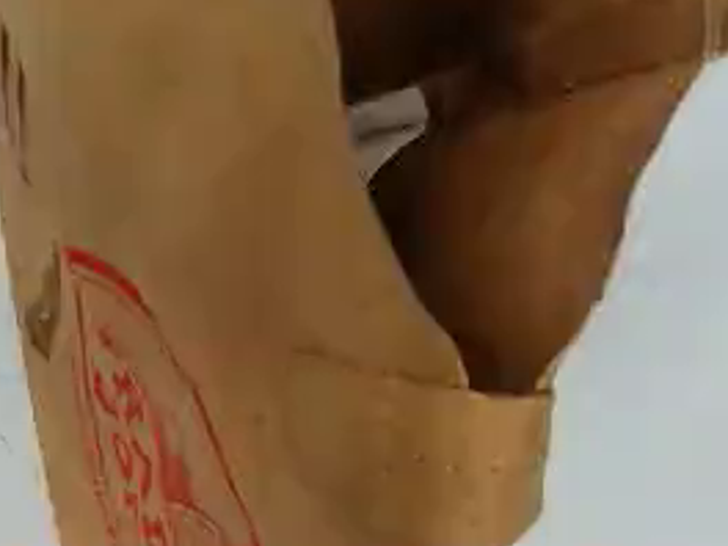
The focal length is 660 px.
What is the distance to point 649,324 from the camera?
38.1 centimetres

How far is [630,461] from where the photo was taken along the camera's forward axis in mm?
391

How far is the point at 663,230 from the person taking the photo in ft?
1.23

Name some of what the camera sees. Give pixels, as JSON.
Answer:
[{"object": "bag", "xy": [197, 442]}]

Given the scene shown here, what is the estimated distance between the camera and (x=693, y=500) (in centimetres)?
40.0

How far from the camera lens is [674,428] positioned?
1.284ft
